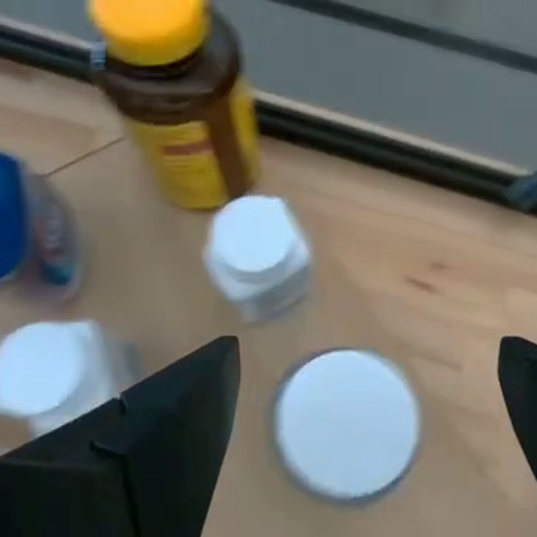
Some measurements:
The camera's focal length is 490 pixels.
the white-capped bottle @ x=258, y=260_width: 2.0 in.
